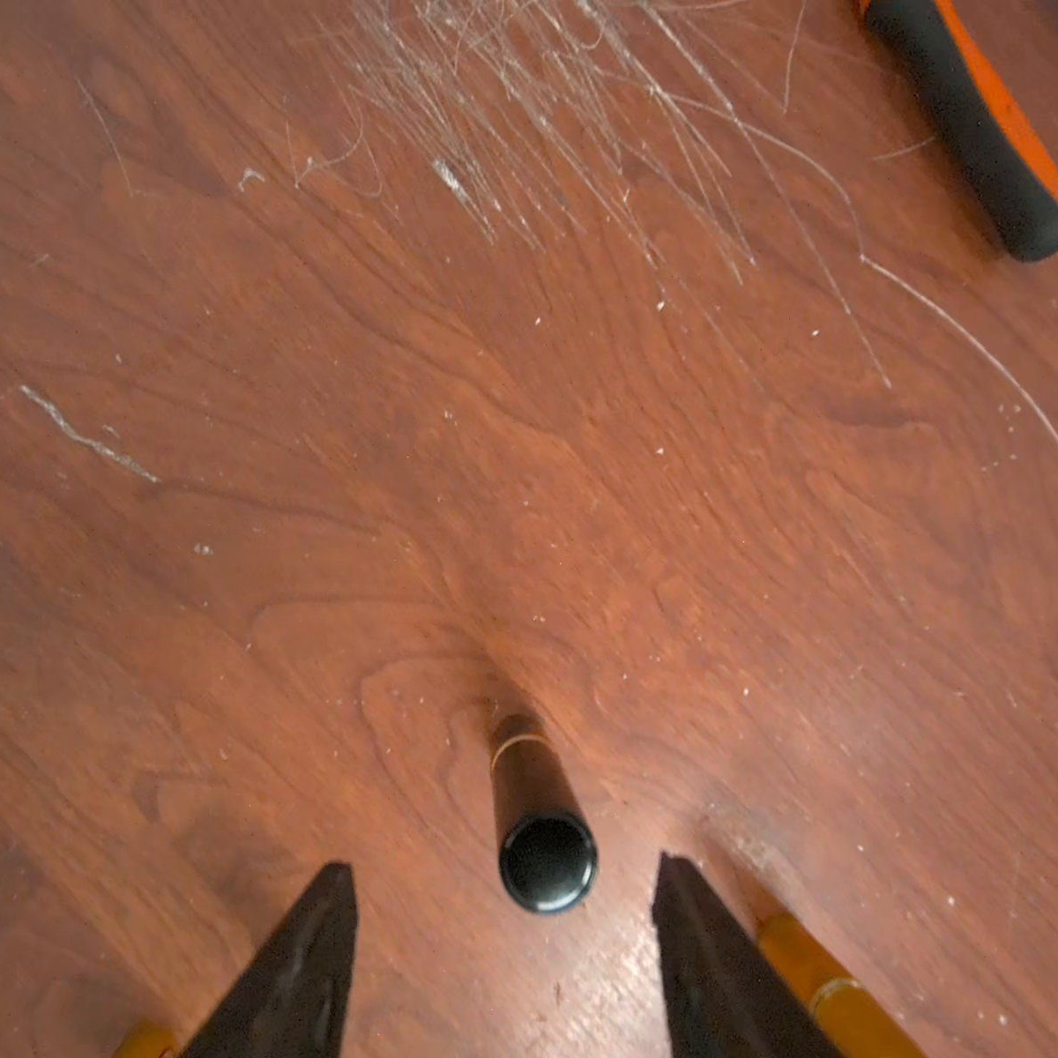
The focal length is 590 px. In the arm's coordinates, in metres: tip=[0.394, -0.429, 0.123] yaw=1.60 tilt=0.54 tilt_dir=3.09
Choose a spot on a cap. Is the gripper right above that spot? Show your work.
Cap: at (546, 868)
Going straight down, the gripper lands at: (507, 816)
Gap right in the image ≈ 0.008 m
Gap up in the image ≈ -0.009 m
Image right, in the arm's axes = (cos(yaw), sin(yaw)) = (cos(1.60), sin(1.60)) = (-0.029, 1.000)
Image up, in the arm's axes = (-sin(yaw), cos(yaw)) = (-1.000, -0.029)
Move = gap right × image right + gap up × image up = 0.008 × (-0.029, 1.000) + (-0.009) × (-1.000, -0.029) = (0.009, 0.008) m
Target = tip + move = (0.394, -0.429) + (0.009, 0.008) = (0.403, -0.421) m
Length of the move = √(0.009² + 0.008²) = 0.012 m
Lined up (within 0.02 m)? 0.012 < 0.02, so yes
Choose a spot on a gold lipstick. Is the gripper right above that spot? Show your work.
Gold lipstick: at (825, 979)
Going straight down, the gripper lands at: (507, 816)
Gap right in the image ≈ 0.094 m
Gap up in the image ≈ -0.062 m
Image right, in the arm's axes = (cos(yaw), sin(yaw)) = (cos(1.60), sin(1.60)) = (-0.029, 1.000)
Image up, in the arm's axes = (-sin(yaw), cos(yaw)) = (-1.000, -0.029)
Move = gap right × image right + gap up × image up = 0.094 × (-0.029, 1.000) + (-0.062) × (-1.000, -0.029) = (0.059, 0.096) m
Target = tip + move = (0.394, -0.429) + (0.059, 0.096) = (0.453, -0.333) m
Length of the move = √(0.059² + 0.096²) = 0.113 m
Lined up (within 0.02 m)? 0.113 ≥ 0.02, so no
